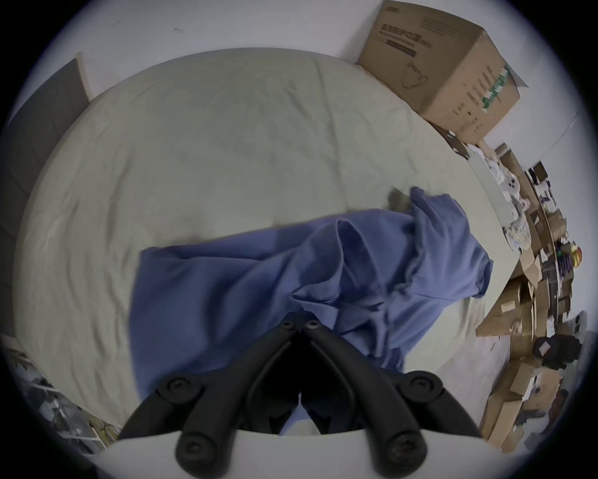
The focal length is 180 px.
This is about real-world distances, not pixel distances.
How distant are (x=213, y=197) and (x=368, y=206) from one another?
6.39 inches

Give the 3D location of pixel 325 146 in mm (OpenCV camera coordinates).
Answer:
(34, -124, 211)

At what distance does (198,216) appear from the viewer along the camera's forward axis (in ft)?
0.472

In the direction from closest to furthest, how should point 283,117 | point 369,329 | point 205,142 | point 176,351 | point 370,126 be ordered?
point 176,351, point 369,329, point 205,142, point 283,117, point 370,126

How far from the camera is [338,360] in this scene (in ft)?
0.195

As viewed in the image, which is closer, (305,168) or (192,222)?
(192,222)

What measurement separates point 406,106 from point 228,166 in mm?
641

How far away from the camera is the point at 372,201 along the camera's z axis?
190 mm

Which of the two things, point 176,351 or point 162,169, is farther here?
point 162,169

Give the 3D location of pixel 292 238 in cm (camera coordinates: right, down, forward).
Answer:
(-0.6, -0.1, 15.5)

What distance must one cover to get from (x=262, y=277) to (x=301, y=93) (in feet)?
1.129

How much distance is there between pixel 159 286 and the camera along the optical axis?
118 mm

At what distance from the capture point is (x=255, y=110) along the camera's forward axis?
21.8 centimetres

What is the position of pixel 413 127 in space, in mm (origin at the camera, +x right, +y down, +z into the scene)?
(298, -293, 337)

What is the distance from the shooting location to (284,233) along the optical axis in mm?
154

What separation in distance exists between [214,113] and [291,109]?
121mm

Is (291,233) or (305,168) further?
(305,168)

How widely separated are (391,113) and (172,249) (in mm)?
518

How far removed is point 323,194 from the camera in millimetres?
179

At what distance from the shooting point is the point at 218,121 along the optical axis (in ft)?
0.643

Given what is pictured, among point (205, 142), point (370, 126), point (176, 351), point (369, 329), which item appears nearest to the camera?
point (176, 351)

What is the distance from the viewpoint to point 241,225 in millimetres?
149
